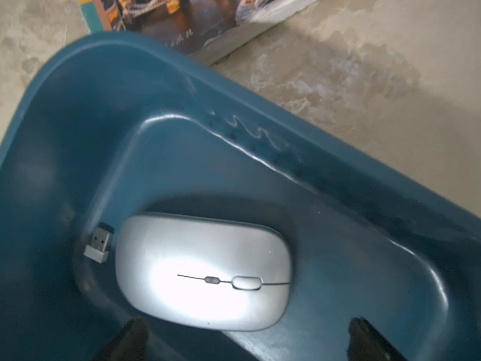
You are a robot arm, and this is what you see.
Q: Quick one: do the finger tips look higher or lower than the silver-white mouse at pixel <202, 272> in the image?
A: lower
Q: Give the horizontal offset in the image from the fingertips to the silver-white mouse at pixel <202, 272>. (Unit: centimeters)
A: 2.7 centimeters to the left
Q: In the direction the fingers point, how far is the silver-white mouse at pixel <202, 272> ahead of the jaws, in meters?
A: 0.049 meters
